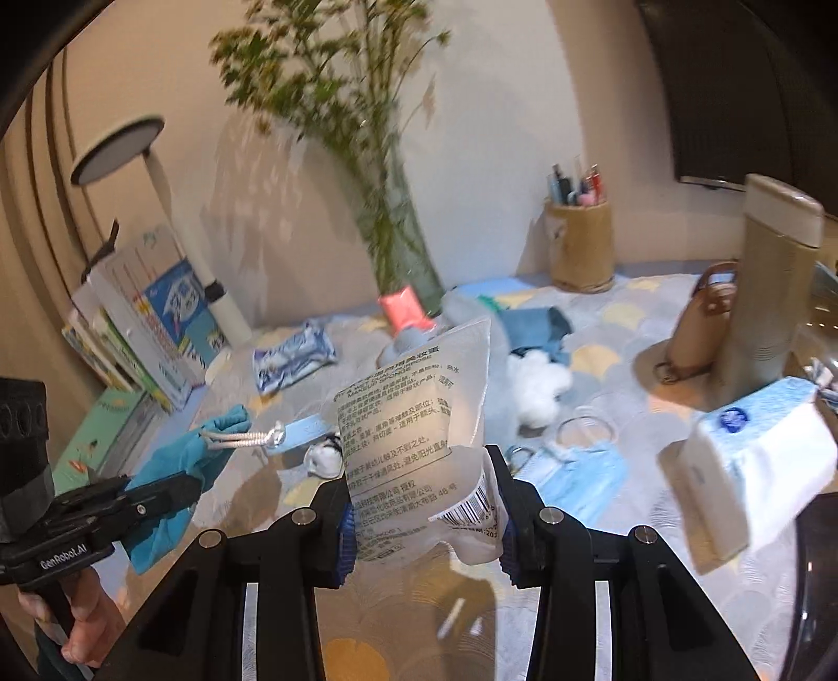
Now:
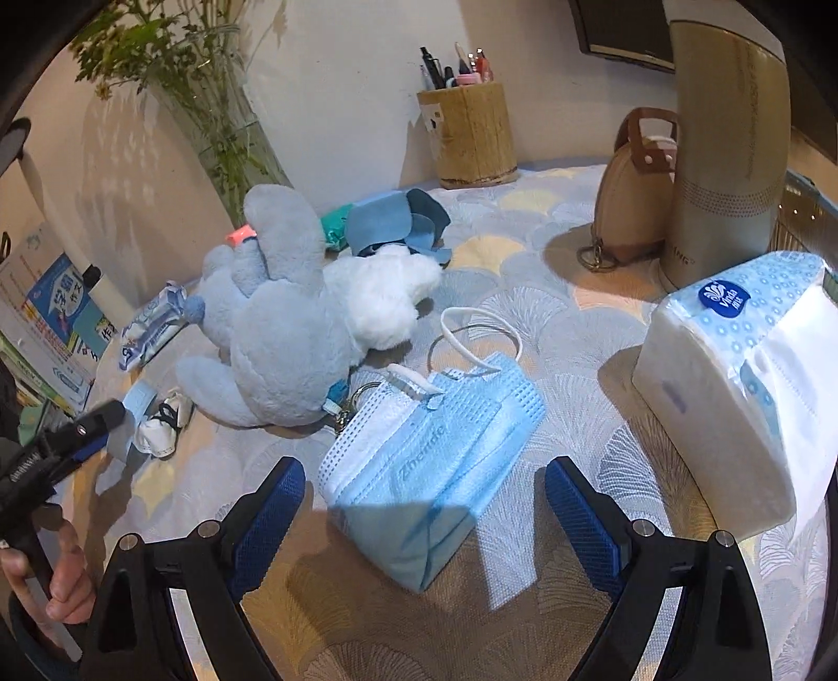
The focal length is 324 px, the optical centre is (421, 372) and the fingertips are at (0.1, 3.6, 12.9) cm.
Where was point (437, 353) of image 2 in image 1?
[565, 432]
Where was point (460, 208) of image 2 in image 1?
[572, 314]
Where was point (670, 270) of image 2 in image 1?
[713, 385]
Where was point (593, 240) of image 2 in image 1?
[665, 359]
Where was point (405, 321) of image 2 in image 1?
[552, 412]
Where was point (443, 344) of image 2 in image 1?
[569, 427]
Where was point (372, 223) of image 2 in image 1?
[521, 330]
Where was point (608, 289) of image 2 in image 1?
[671, 399]
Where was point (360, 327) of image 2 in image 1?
[523, 412]
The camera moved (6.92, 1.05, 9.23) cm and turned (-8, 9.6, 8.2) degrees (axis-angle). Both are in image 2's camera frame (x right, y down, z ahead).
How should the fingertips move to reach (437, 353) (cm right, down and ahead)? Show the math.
Match in image 1: (565, 432)
Lens distortion: too large to triangulate
Estimated depth ≈ 17.1 cm
Right of the camera = (x − centre x) × depth / focal length = (437 − 421) × 17.1 / 324 = 0.8 cm
Down from the camera = (y − centre y) × depth / focal length = (353 − 372) × 17.1 / 324 = -1.0 cm
From the fingertips = (right, down, depth) − fingertips = (0.8, -1.0, 17.1) − (0.1, 3.6, 12.9) = (0.7, -4.6, 4.2) cm
Between the fingers? no
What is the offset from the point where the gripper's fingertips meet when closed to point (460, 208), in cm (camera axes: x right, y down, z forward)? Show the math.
Match in image 1: (572, 314)
Lens distortion: too large to triangulate
Estimated depth ≈ 26.5 cm
Right of the camera ≈ 3.5 cm
Down from the camera ≈ -14.8 cm
From the fingertips = (right, down, depth) − fingertips = (3.5, -14.8, 26.5) − (0.1, 3.6, 12.9) = (3.4, -18.4, 13.6) cm
Between the fingers? no
